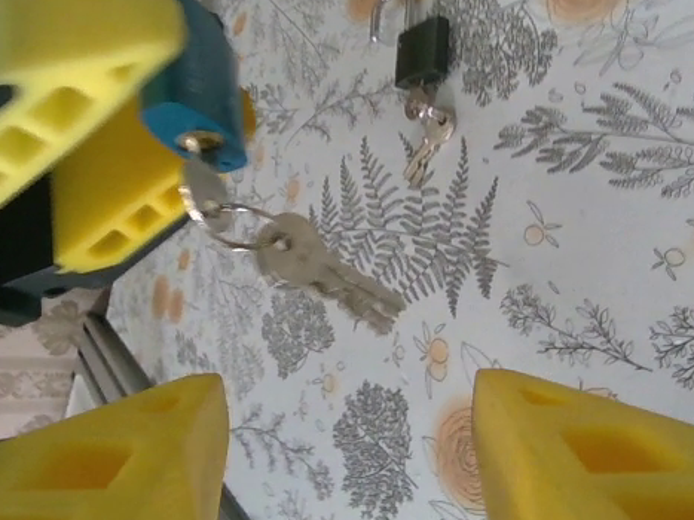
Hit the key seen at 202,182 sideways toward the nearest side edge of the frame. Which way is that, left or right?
Left.
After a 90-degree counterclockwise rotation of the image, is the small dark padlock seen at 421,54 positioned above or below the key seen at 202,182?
Above.
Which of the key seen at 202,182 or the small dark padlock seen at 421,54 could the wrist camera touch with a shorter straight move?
The key.
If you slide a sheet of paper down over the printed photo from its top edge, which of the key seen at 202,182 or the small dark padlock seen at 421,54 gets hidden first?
The small dark padlock.
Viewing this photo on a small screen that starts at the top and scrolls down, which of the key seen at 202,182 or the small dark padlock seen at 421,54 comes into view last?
The key.
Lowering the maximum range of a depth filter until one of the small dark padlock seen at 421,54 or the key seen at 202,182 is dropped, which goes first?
The small dark padlock.
